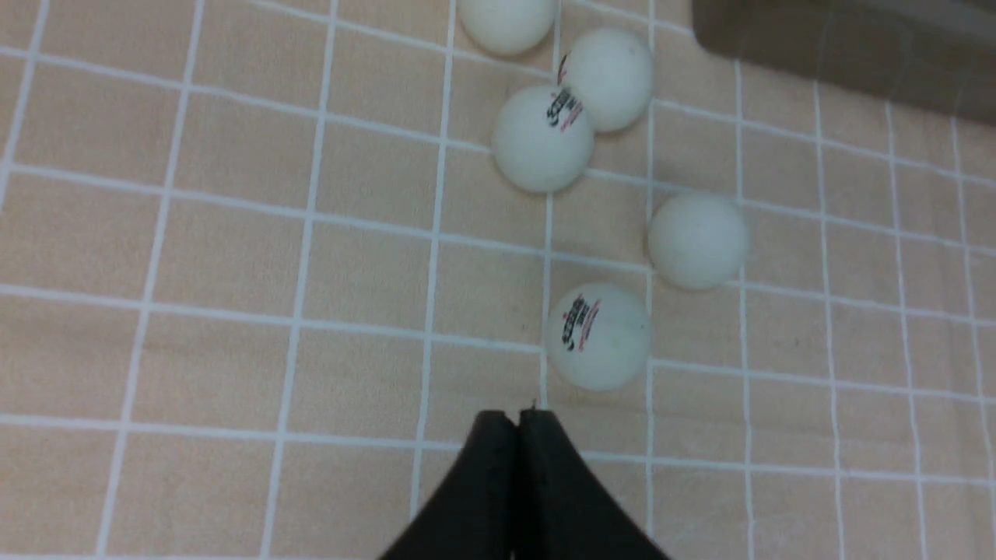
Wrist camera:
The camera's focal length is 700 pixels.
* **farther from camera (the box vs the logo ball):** the box
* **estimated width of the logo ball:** 3.7 centimeters
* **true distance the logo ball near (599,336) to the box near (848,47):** 17.7 centimeters
